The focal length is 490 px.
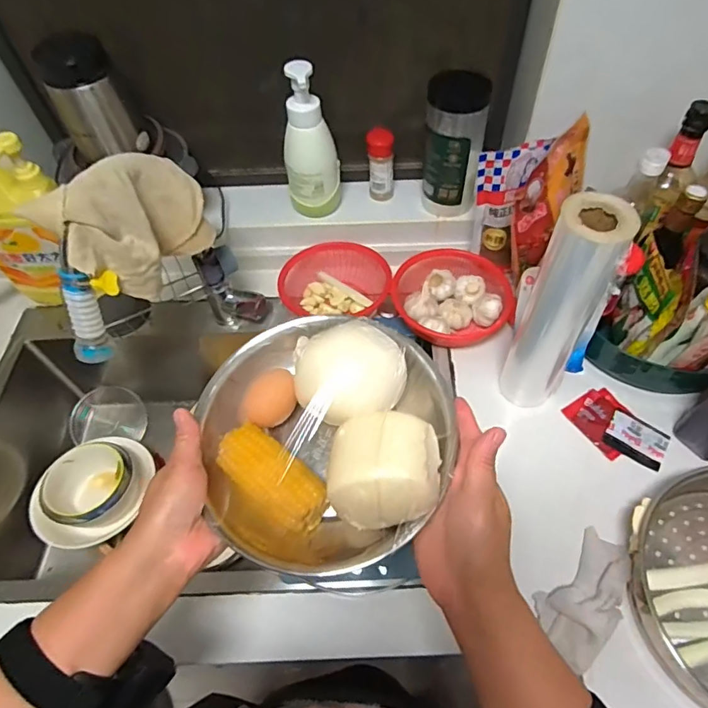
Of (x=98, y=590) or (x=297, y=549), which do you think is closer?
(x=98, y=590)

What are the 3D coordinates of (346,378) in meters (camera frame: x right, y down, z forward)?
(-0.005, 0.020, 0.382)

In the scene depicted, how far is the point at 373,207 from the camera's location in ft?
2.69

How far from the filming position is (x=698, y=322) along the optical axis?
591 millimetres

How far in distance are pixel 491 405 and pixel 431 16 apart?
0.54 meters

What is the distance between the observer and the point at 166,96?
0.80 metres

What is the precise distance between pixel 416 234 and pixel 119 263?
0.46 meters

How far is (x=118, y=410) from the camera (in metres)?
0.91

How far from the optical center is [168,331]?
864 millimetres

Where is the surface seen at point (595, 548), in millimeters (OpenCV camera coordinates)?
(282, 227, 539)

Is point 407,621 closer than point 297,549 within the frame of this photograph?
No

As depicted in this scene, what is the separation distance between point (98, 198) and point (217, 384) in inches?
8.89

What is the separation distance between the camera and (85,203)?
488 millimetres

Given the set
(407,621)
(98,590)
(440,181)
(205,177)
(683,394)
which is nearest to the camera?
(98,590)

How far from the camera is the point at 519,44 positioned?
68.5cm

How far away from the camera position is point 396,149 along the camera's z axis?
0.80m

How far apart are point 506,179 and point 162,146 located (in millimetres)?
475

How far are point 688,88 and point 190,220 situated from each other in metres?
0.64

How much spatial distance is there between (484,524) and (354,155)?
0.66 metres

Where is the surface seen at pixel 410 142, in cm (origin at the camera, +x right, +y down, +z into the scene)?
(9.3, -33.7, 79.8)

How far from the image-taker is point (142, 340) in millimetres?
858

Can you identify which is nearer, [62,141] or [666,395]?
[666,395]

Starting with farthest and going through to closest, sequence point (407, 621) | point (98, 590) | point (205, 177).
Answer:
point (205, 177)
point (407, 621)
point (98, 590)
